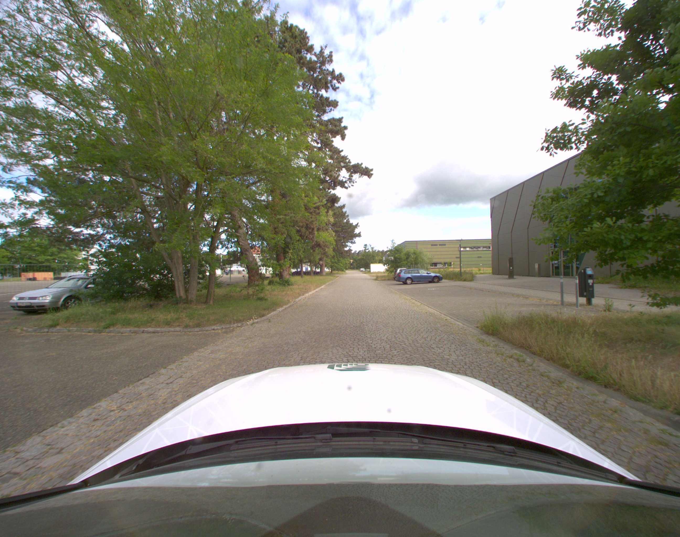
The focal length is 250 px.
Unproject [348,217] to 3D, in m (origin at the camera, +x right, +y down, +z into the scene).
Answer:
(0.66, -9.28, 48.08)

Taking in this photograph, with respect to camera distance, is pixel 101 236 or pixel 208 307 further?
pixel 101 236

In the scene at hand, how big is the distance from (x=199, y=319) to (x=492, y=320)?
7.99 m

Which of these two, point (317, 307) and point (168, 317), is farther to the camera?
point (317, 307)

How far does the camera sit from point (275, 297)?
41.3 feet

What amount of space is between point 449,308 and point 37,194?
13.4m

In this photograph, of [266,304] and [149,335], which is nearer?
[149,335]

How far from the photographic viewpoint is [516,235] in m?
28.2

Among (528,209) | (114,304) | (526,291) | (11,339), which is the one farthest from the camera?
(526,291)

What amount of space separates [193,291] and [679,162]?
12.3 m

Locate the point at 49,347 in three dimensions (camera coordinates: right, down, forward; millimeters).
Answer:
(-6452, 1722, 5555)

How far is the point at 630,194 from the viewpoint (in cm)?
464

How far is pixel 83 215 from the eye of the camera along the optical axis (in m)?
8.56

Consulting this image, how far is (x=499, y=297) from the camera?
484 inches

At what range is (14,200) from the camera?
291 inches

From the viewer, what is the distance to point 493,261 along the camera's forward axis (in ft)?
108

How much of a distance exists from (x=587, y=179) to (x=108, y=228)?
19189mm

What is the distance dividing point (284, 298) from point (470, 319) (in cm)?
846

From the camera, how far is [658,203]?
16.6ft

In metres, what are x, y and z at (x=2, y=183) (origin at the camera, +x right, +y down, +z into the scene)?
(-8.95, -2.16, 6.66)

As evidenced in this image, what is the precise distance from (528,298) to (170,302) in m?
14.9

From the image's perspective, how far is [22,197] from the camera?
757 centimetres

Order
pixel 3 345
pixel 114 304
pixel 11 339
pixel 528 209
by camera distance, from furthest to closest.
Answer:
pixel 114 304
pixel 11 339
pixel 3 345
pixel 528 209
